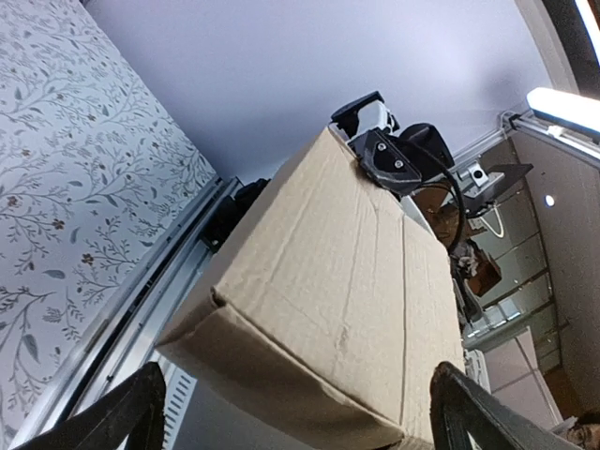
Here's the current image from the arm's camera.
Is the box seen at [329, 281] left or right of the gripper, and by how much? right: 1.1 cm
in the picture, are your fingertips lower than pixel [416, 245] yes
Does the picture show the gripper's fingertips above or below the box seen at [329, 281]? below
